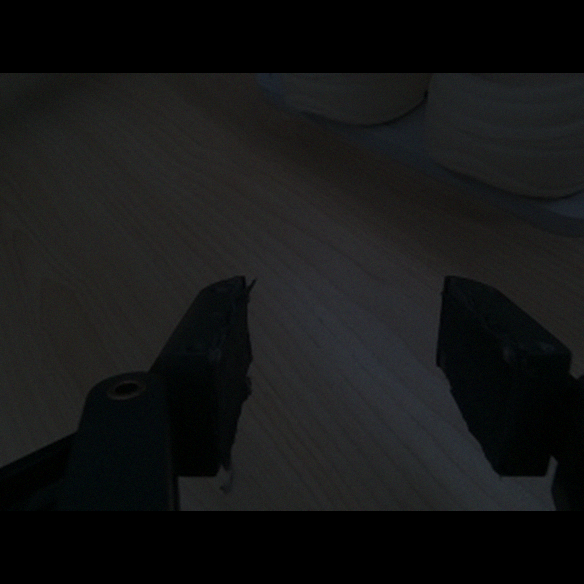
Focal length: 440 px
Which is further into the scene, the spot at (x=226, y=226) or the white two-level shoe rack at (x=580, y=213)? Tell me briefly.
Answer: The spot at (x=226, y=226), I'd say.
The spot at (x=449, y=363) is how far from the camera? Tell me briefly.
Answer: Close to 0.098m.
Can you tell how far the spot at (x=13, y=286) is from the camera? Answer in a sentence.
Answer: It's about 0.264m away.
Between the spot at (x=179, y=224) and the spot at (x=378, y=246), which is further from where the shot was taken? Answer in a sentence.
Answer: That would be the spot at (x=179, y=224).
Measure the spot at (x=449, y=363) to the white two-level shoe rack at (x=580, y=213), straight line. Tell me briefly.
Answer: Estimated: 0.131m.
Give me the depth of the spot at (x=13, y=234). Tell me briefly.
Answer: Maybe 0.292m.
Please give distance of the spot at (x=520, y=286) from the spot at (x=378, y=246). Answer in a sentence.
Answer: I get 0.066m.
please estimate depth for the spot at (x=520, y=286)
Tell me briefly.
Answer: Looks like 0.185m.
